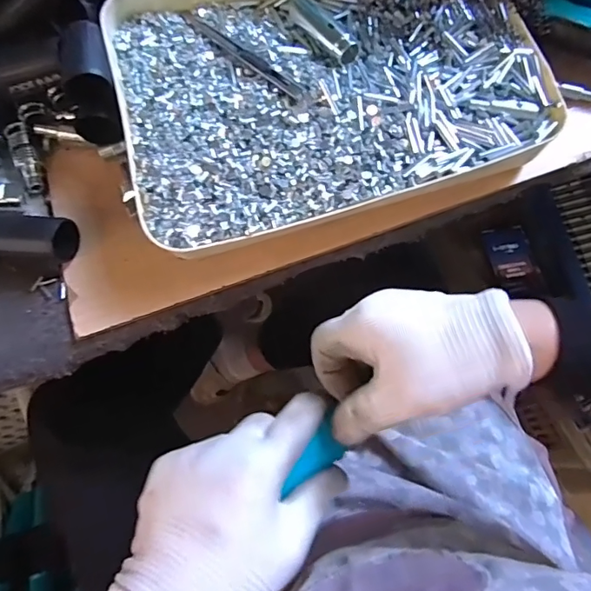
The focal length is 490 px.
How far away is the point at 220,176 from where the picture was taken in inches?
13.23

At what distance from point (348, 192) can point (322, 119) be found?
0.204 ft

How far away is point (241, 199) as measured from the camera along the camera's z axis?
13.13 inches

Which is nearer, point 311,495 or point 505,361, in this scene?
point 505,361

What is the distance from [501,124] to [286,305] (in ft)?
1.603

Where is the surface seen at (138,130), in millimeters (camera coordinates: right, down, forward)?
(-113, -120, 343)

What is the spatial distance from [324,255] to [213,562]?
212 mm

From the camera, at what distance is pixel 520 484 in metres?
0.446

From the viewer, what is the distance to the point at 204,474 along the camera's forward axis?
266 millimetres

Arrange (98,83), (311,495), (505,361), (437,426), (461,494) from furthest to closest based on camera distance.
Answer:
(437,426)
(461,494)
(98,83)
(311,495)
(505,361)

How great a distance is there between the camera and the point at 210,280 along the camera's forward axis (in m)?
0.371

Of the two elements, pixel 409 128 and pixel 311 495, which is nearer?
pixel 311 495

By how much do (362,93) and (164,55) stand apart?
0.529 feet

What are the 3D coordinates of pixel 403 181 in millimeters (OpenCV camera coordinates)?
(78, -83, 339)

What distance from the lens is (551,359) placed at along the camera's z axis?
0.840 feet

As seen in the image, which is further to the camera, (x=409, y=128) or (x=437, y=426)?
(x=437, y=426)

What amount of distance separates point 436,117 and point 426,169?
0.044m

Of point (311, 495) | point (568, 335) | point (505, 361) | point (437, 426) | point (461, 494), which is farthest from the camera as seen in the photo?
point (568, 335)

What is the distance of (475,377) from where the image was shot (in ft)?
0.843

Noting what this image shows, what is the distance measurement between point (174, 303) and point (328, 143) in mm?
164

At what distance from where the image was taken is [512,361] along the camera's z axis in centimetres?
25.2

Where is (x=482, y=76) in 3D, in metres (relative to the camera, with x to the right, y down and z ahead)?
(0.150, -0.175, 0.366)

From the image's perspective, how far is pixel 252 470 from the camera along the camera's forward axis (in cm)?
26.7
